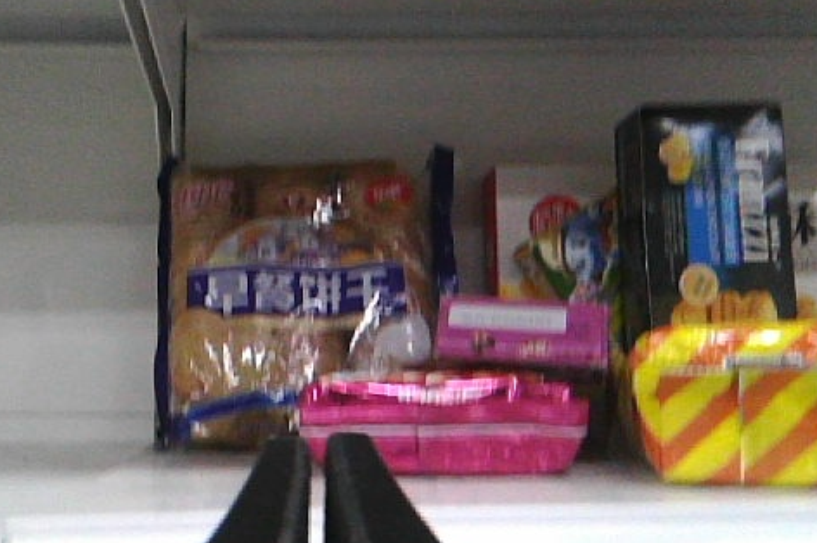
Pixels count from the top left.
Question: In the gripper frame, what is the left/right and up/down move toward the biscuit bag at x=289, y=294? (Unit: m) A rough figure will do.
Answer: Move 0.01 meters to the left and 0.12 meters down.

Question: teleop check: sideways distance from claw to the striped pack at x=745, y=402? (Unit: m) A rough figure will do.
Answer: Estimate: 0.16 meters to the right.

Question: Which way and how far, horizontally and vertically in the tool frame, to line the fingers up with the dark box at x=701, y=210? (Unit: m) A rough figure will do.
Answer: The sideways and vertical offset from the gripper's axis to the dark box at x=701, y=210 is 0.23 meters to the right and 0.06 meters down.

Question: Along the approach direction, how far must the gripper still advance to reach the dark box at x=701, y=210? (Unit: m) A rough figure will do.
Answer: 0.37 meters in the pointing direction.

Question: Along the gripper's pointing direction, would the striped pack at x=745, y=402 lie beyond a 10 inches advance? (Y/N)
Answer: N

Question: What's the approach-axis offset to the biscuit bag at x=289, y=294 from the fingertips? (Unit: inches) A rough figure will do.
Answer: 16 inches in the pointing direction.

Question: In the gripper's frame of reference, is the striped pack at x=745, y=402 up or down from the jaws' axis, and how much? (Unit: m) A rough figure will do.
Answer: Move 0.08 meters down.

